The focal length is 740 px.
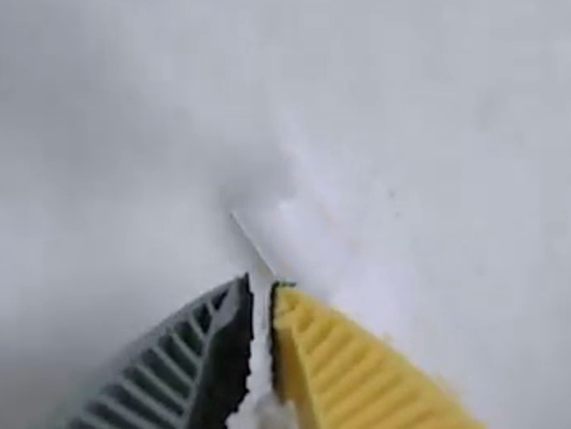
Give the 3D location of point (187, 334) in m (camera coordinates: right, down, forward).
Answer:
(-0.015, 0.019, 0.117)

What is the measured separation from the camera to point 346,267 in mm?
180

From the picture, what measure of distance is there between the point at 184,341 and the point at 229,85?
0.073 metres

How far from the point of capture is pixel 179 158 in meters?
0.175

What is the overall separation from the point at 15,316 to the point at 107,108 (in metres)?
0.059

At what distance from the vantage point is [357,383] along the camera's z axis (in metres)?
0.107

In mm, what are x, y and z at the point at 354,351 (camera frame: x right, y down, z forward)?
(11, 21, 114)

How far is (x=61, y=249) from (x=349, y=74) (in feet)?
0.270

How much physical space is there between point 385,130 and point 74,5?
0.250 feet

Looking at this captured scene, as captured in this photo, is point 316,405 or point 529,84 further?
point 529,84

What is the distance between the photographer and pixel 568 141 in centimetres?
16.6

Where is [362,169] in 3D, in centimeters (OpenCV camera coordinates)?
(1.8, -1.1, 17.3)

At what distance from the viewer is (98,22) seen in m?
0.168

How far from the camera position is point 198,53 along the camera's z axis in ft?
0.552

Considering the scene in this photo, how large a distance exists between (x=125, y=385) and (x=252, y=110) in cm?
8.5

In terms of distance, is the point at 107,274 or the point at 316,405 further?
the point at 107,274

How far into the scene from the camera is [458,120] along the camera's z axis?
16.7cm

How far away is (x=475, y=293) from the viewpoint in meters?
0.179

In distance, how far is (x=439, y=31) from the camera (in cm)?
16.2

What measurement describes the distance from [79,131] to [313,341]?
0.289 ft
